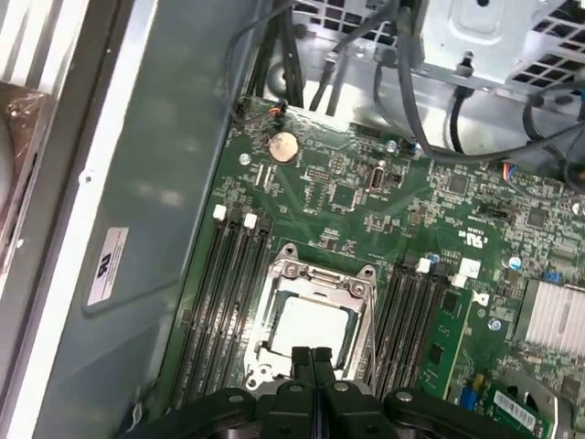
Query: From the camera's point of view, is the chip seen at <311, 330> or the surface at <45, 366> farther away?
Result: Out of the surface at <45, 366> and the chip seen at <311, 330>, the one further from the camera is the chip seen at <311, 330>.
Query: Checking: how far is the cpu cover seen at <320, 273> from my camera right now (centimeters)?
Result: The cpu cover seen at <320, 273> is at a depth of 24.1 centimeters.
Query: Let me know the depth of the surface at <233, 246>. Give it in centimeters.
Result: The depth at the surface at <233, 246> is 24.6 centimeters.
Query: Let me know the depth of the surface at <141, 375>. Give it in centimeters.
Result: Along the camera's viewing axis, the surface at <141, 375> is 22.9 centimeters out.
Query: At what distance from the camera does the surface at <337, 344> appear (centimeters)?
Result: Along the camera's viewing axis, the surface at <337, 344> is 23.8 centimeters out.
